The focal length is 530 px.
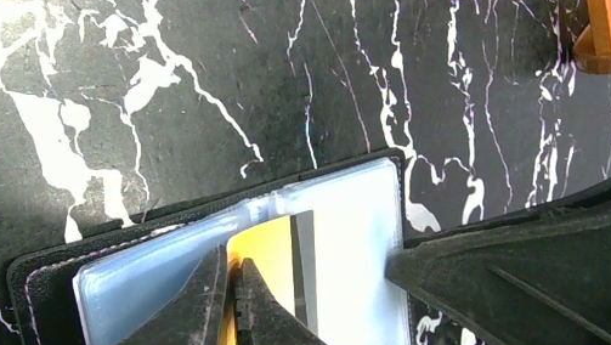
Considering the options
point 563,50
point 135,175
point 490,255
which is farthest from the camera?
point 563,50

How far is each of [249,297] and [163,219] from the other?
0.175ft

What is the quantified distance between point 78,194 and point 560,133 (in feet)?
0.966

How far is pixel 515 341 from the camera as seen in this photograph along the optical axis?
0.188 m

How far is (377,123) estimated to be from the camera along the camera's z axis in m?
0.216

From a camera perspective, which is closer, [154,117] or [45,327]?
[45,327]

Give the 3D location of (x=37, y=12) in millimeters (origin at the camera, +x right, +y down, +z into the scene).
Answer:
(-65, -39, 123)

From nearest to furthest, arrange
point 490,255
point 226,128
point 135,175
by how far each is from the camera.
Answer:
point 135,175 → point 226,128 → point 490,255

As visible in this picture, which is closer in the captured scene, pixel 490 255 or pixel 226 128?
pixel 226 128

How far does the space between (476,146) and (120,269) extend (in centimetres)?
19.6

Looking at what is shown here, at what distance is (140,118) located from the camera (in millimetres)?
144

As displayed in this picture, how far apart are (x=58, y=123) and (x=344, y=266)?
0.354ft

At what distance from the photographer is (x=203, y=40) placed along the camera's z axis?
0.157m

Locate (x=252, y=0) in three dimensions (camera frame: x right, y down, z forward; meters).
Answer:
(-0.017, -0.054, 0.168)

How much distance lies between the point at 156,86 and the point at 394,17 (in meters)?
0.111

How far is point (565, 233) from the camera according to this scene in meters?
0.180

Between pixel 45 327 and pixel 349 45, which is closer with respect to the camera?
pixel 45 327

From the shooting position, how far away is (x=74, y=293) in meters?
0.120

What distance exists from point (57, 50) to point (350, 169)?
0.110m

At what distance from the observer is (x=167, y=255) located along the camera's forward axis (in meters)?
0.137

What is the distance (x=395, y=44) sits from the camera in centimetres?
22.0

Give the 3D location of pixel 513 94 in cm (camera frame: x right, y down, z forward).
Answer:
(10.6, -4.0, 29.1)

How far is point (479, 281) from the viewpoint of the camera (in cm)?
19.3
